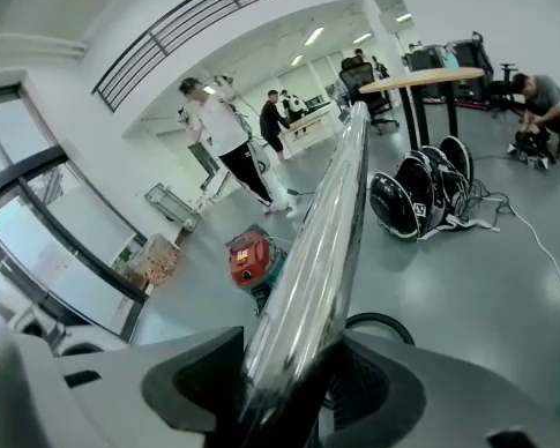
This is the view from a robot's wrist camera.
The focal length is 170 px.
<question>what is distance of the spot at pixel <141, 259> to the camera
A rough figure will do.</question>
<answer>~7 ft</answer>
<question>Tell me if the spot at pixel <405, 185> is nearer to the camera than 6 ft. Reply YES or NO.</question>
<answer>YES</answer>
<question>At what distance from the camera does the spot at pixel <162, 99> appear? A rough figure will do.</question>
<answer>~9 ft</answer>
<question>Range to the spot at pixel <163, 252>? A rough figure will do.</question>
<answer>~8 ft</answer>
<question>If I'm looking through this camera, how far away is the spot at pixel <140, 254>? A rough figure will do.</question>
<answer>~7 ft</answer>
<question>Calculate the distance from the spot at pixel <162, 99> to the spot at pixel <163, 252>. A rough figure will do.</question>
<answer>~10 ft</answer>
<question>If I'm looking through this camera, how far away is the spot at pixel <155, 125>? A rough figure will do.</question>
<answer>~13 ft</answer>
